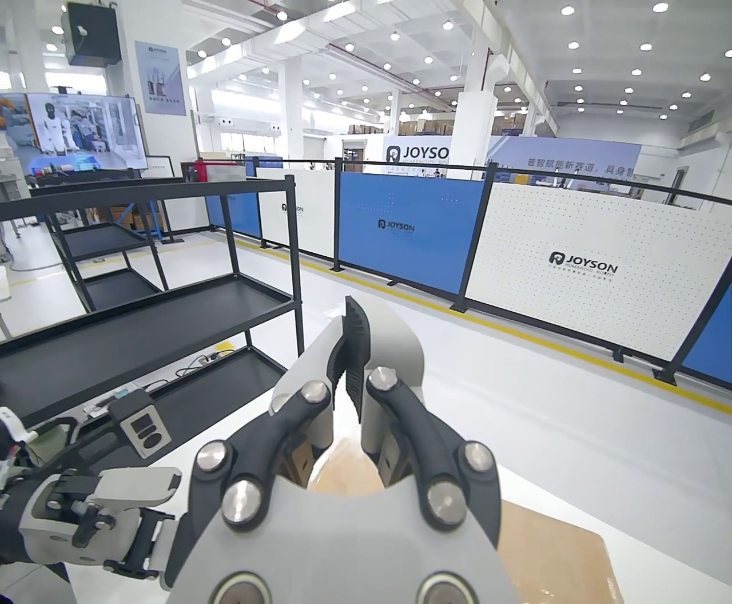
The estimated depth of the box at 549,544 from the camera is 26.7 cm.
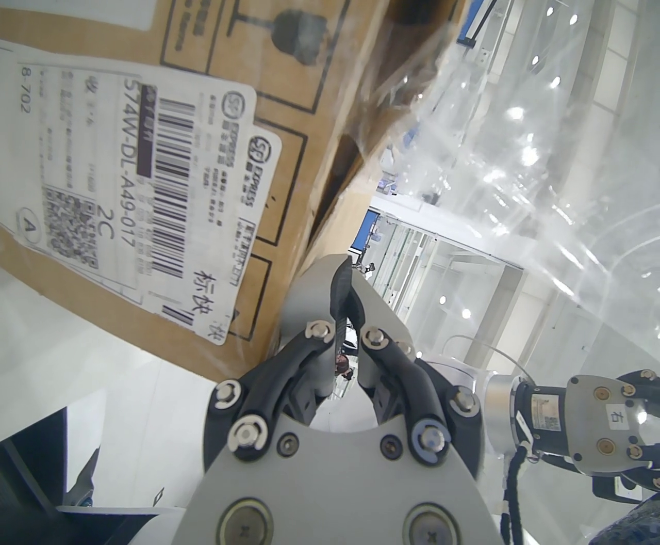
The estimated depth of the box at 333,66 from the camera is 6.8 cm.
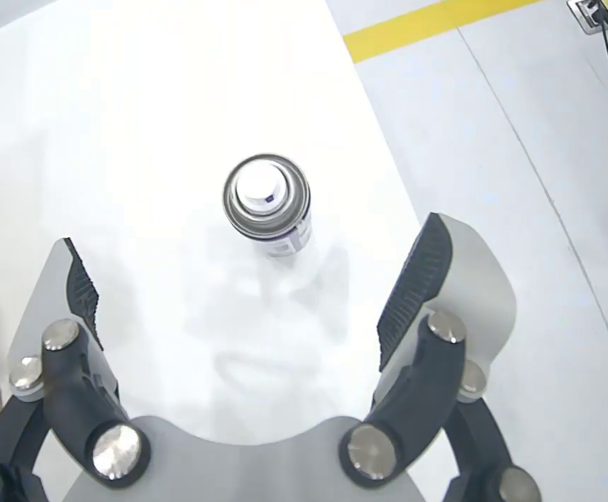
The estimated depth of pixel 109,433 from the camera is 6.0 cm.
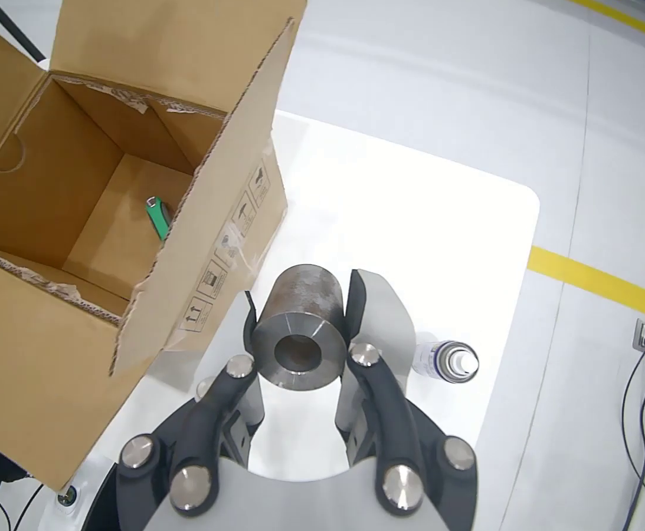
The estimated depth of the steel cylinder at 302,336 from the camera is 10.8 cm.
